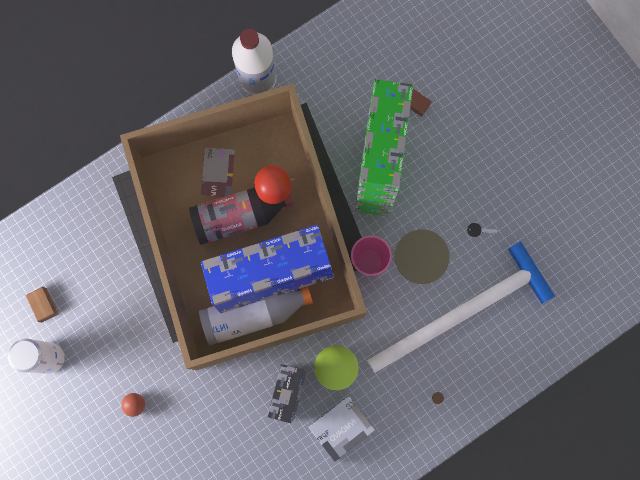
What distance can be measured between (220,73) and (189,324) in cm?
123.9

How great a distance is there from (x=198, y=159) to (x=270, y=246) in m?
0.26

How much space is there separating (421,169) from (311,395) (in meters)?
0.44

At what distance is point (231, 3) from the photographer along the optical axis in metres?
2.64

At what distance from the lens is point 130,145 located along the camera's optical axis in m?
1.50

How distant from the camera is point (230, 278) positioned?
4.703 ft

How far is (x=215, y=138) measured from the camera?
1.60m

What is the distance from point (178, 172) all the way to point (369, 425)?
55.2 cm

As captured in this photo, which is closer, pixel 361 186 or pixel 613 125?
pixel 361 186

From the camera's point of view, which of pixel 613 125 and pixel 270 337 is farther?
pixel 613 125

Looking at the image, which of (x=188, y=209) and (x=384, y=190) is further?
(x=188, y=209)

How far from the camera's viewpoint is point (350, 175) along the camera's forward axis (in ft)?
5.22

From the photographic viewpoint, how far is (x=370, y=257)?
156.0 centimetres

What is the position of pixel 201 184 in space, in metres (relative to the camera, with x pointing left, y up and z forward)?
(0.210, 0.098, 1.585)

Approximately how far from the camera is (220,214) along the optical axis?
1508 millimetres

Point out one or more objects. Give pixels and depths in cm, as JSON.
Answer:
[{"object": "bottle", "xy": [251, 316], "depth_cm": 148.6}, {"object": "cup", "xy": [371, 255], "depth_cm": 156.0}]

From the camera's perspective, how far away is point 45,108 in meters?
2.59

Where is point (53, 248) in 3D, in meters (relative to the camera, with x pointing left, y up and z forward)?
(0.467, -0.015, 1.572)
